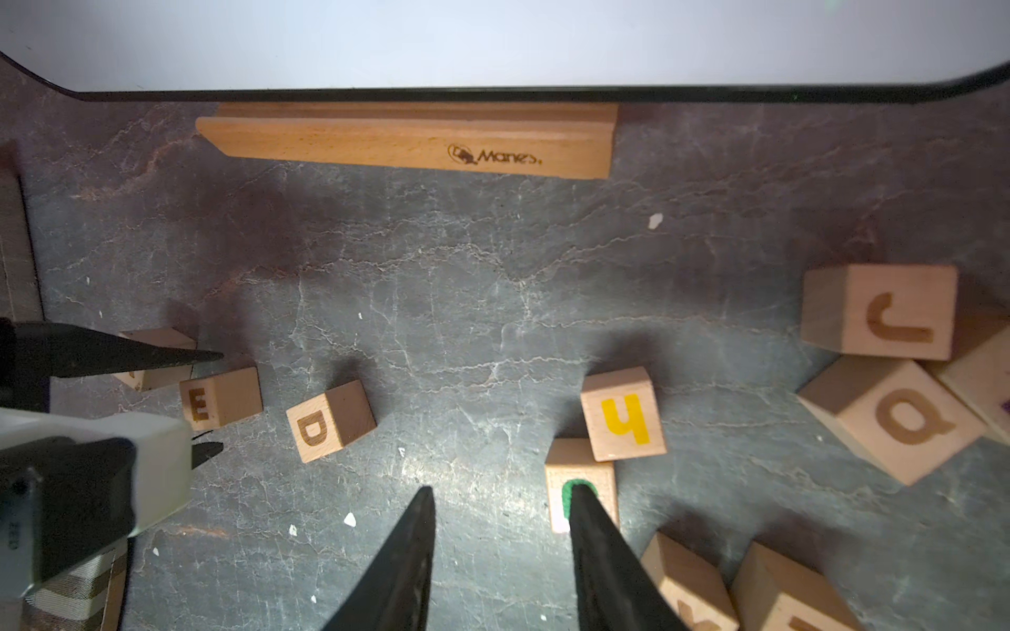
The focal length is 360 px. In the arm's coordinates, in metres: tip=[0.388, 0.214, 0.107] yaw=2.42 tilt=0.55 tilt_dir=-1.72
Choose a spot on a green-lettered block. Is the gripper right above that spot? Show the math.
Green-lettered block: at (574, 461)
Where the gripper would land: (557, 413)
Gap right in the image ≈ 0.012 m
Gap up in the image ≈ -0.012 m
Image right, in the arm's axes = (cos(yaw), sin(yaw)) = (cos(2.42), sin(2.42)) = (-0.751, 0.661)
Image up, in the arm's axes = (-sin(yaw), cos(yaw)) = (-0.661, -0.751)
Move = gap right · image right + gap up · image up = 0.012 · (-0.751, 0.661) + (-0.012) · (-0.661, -0.751) = (-0.001, 0.017) m
Target = tip + move = (0.388, 0.214) + (-0.001, 0.017) = (0.387, 0.231) m
Length of the move = √((-0.001)² + 0.017²) = 0.017 m
Lined up (within 0.02 m)? 0.017 < 0.02, so yes
